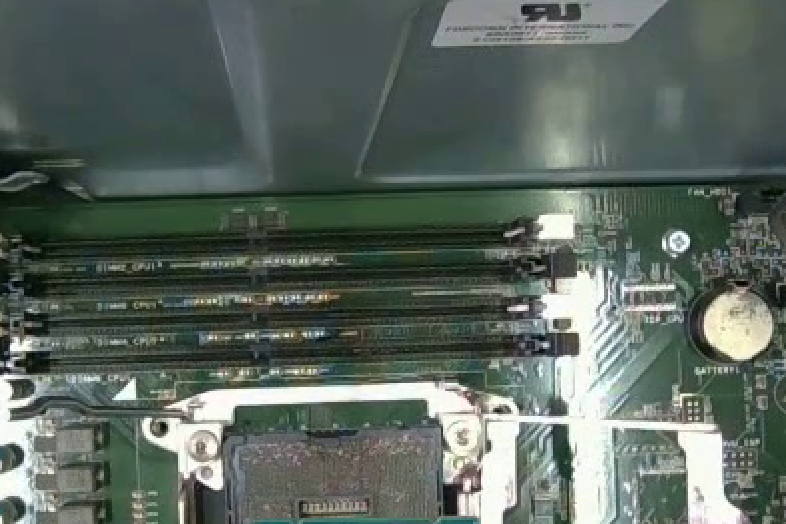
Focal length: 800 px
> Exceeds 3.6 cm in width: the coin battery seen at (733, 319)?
No.
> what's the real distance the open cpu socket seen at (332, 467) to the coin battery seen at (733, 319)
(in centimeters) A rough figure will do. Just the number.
12
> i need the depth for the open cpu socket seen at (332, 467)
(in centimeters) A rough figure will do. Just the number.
21
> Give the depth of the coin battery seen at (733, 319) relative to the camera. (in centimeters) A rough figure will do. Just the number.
22
